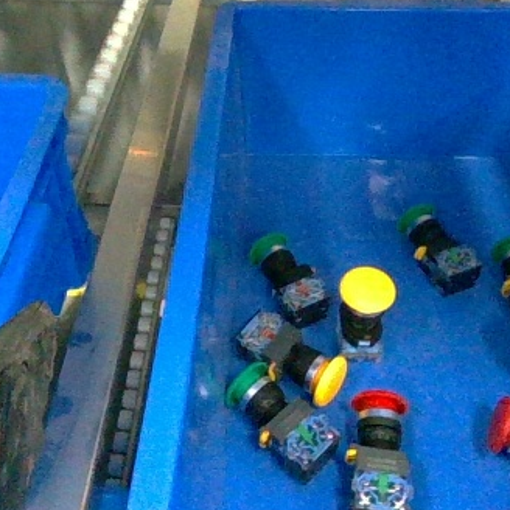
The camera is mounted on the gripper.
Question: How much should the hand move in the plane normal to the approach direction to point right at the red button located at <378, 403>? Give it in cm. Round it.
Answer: Right: 8 cm and down: 27 cm.

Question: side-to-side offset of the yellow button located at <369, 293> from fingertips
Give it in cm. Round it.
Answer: Right: 8 cm.

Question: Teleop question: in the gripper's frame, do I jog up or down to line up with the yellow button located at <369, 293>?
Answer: Down.

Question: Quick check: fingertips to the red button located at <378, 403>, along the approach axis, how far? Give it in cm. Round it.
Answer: 21 cm.

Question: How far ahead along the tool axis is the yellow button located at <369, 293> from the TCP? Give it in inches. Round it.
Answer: 11 in.

